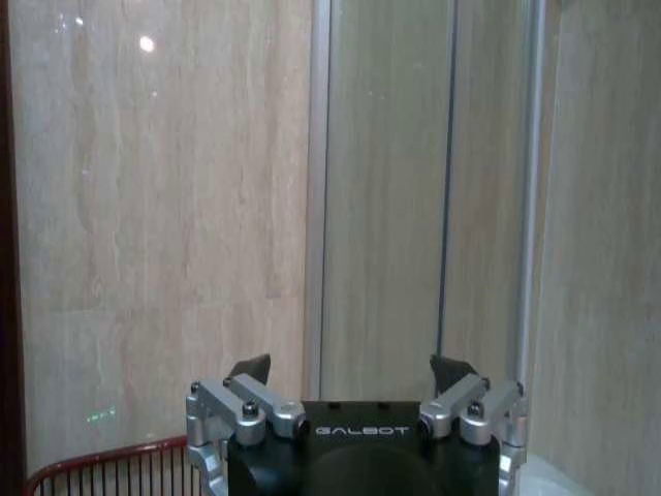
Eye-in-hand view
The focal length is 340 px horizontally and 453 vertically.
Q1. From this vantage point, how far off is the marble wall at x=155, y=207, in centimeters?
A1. 63.6 cm.

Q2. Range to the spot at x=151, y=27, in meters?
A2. 0.608 m.

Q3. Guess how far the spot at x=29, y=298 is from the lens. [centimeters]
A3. 56.7 cm.

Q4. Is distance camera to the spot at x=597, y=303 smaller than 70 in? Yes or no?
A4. Yes.

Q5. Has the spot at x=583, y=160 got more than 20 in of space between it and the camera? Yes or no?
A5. Yes.

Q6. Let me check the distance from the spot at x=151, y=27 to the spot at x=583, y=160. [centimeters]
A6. 117.0 cm.

